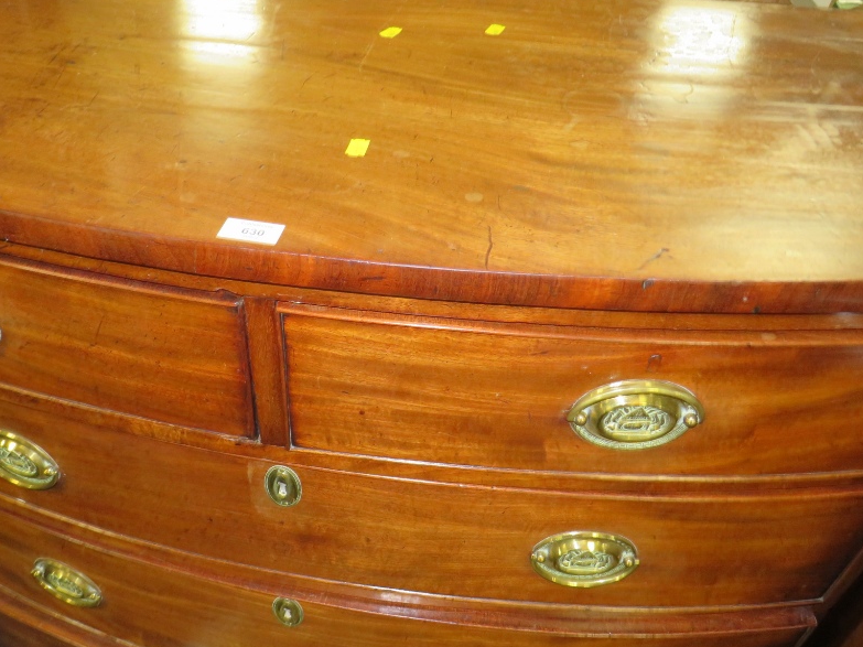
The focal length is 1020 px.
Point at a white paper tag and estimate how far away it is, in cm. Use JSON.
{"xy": [250, 232], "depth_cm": 79.2}
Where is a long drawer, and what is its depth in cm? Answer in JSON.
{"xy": [356, 634], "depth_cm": 107.8}
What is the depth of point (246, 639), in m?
1.14
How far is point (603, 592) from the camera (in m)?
1.00
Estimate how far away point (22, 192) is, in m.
0.83
